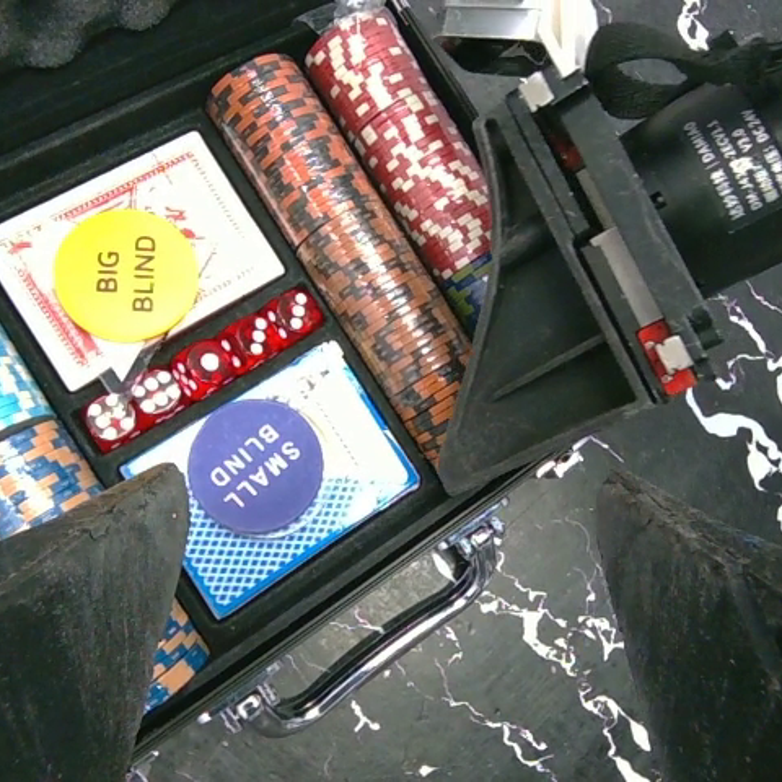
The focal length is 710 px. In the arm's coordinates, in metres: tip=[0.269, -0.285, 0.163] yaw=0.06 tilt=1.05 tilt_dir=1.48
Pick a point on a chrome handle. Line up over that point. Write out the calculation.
Chrome handle: pixel (277, 716)
Spot straight below the gripper: (318, 492)
Offset right in the picture ≈ -0.010 m
Offset up in the picture ≈ -0.084 m
Picture right, in the arm's axes = (cos(yaw), sin(yaw)) = (cos(0.06), sin(0.06)) = (0.998, 0.060)
Picture up, in the arm's axes = (-sin(yaw), cos(yaw)) = (-0.060, 0.998)
Move = offset right × picture right + offset up × picture up = -0.010 × (0.998, 0.060) + (-0.084) × (-0.060, 0.998) = (-0.005, -0.084) m
Target = tip + move = (0.269, -0.285) + (-0.005, -0.084) = (0.264, -0.369) m
Distance to move = √((-0.005)² + (-0.084)²) = 0.084 m
Lined up before the move (within 0.02 m)? 0.084 ≥ 0.02, so no
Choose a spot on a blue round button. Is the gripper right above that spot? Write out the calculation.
Blue round button: pixel (258, 448)
Spot straight below the gripper: (318, 492)
Offset right in the picture ≈ -0.022 m
Offset up in the picture ≈ 0.015 m
Picture right, in the arm's axes = (cos(yaw), sin(yaw)) = (cos(0.06), sin(0.06)) = (0.998, 0.060)
Picture up, in the arm's axes = (-sin(yaw), cos(yaw)) = (-0.060, 0.998)
Move = offset right × picture right + offset up × picture up = -0.022 × (0.998, 0.060) + 0.015 × (-0.060, 0.998) = (-0.023, 0.014) m
Target = tip + move = (0.269, -0.285) + (-0.023, 0.014) = (0.246, -0.271) m
Distance to move = √((-0.023)² + 0.014²) = 0.027 m
Lined up (within 0.02 m)? 0.027 ≥ 0.02, so no
